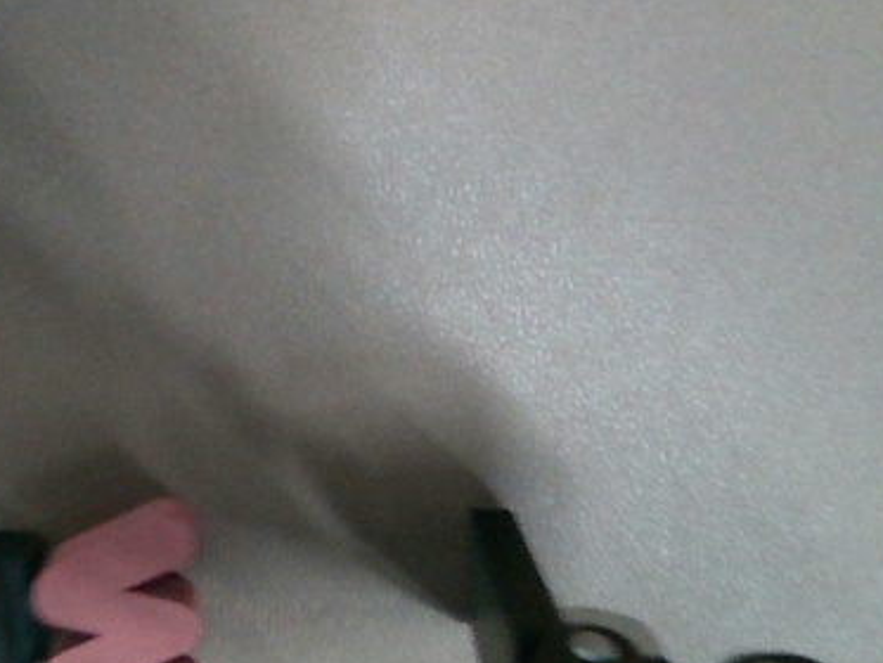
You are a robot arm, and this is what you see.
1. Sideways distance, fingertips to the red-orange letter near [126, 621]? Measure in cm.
That's 1.8 cm left.
